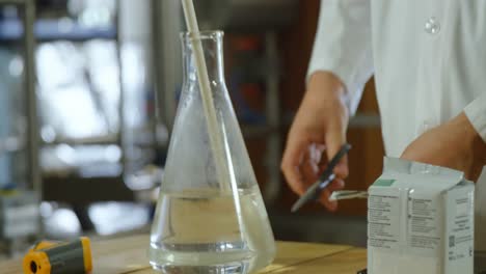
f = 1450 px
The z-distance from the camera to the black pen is 1.9 metres.
